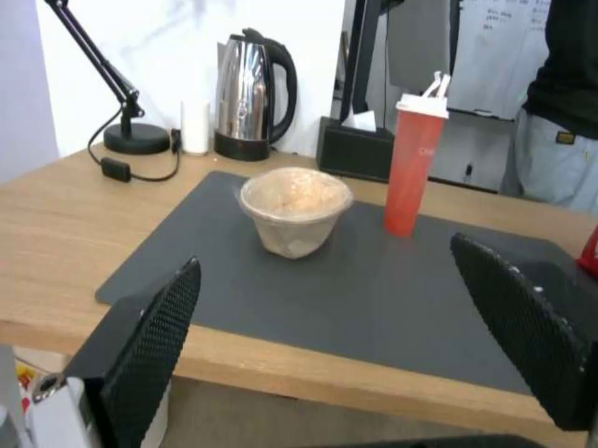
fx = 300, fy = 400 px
Where along the depth axis is the surface at column 134, row 89, counting from the camera, in m? No need to be exact.
0.71
Find the red lidded drink cup and give the pixel. If it isn't there, say missing.
column 412, row 168
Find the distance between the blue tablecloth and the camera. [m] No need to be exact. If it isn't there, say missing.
missing
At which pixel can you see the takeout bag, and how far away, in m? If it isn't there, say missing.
missing
